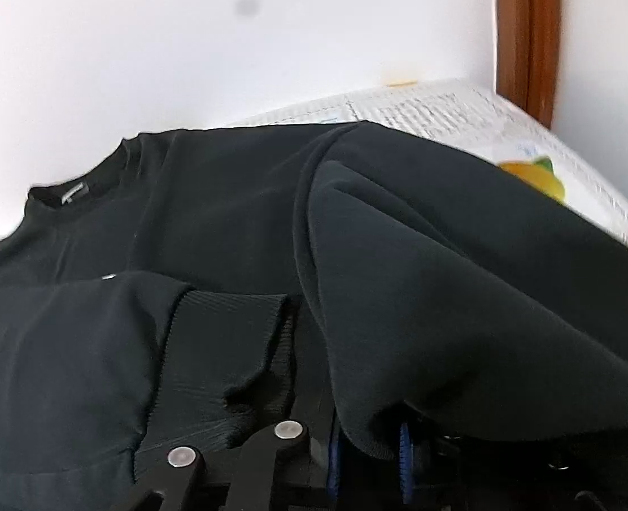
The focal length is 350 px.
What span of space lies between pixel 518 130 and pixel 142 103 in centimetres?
35.5

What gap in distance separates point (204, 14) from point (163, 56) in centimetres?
5.6

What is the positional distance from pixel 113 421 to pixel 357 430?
0.118 m

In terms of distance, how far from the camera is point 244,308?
0.152m

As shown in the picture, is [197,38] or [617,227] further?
[197,38]

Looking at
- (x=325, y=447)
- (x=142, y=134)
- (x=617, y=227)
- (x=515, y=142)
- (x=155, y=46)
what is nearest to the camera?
(x=325, y=447)

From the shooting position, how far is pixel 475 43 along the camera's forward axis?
0.960ft

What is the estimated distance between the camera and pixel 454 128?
0.800 ft

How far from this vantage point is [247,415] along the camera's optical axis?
119 mm

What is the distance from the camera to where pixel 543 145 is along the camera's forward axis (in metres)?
0.207

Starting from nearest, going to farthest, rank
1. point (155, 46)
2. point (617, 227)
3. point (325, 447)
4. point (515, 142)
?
1. point (325, 447)
2. point (617, 227)
3. point (515, 142)
4. point (155, 46)

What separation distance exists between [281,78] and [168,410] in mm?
304

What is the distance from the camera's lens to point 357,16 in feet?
0.902

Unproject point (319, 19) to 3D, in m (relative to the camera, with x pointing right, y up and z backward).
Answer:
(-0.004, 0.223, -0.276)

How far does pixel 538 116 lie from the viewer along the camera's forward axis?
30.2 centimetres

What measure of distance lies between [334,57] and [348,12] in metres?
0.049

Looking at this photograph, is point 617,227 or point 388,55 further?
point 388,55

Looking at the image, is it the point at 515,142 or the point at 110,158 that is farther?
the point at 110,158

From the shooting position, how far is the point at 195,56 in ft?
0.938

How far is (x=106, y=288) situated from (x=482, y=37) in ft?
1.324

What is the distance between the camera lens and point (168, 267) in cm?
19.2

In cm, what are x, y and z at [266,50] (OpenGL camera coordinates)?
(-5.3, 19.6, -29.3)

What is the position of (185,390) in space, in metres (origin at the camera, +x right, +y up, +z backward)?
(-0.056, -0.055, -0.132)
